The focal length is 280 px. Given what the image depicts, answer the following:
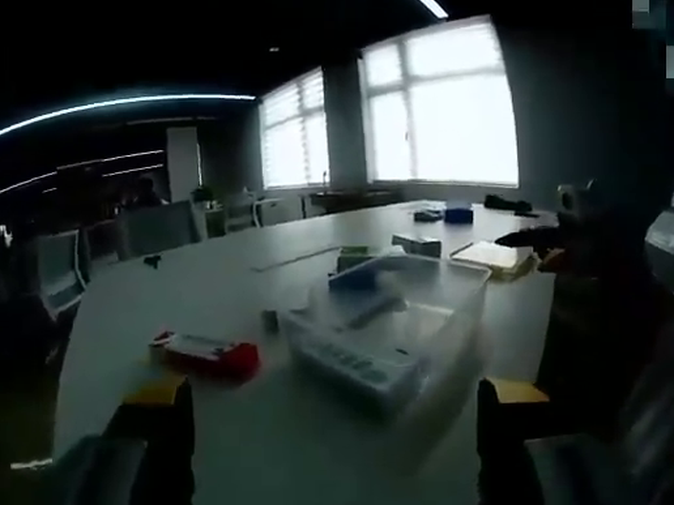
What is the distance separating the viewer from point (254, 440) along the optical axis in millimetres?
182

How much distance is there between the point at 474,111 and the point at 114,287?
2844 millimetres

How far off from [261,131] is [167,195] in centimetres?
238.6

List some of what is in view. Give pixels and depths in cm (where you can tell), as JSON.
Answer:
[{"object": "blue-green box", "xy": [365, 272]}, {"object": "red box", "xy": [204, 352], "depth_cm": 26.9}, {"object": "white box", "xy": [342, 362], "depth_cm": 23.9}, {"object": "bin", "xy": [410, 329], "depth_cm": 34.2}]

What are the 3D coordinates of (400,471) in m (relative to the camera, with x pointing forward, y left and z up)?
(0.146, -0.044, -0.155)

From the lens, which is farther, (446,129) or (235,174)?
(235,174)

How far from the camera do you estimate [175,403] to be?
7.6 cm

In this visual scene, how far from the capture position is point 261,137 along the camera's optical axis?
15.928 feet

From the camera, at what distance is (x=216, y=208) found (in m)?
3.568

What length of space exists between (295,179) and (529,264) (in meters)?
4.246

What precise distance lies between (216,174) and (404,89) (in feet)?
15.406

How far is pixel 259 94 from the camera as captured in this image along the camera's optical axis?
4.639 meters

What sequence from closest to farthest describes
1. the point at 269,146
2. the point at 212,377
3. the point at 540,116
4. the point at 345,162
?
the point at 212,377, the point at 540,116, the point at 345,162, the point at 269,146

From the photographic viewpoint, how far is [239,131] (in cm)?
536.3

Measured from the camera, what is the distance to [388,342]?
12.53 inches

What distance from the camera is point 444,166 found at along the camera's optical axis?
2.553 m

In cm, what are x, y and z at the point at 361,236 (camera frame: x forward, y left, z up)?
(91.9, -8.0, 5.2)

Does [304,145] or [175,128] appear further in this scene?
[175,128]
